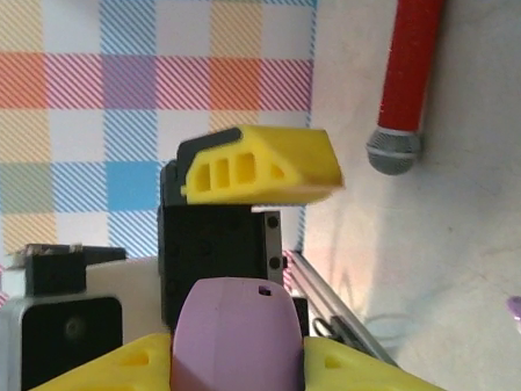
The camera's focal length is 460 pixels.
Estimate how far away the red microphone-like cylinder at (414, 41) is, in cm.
39.6
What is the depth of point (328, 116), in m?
0.68
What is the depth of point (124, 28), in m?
0.73
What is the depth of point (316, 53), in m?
0.72
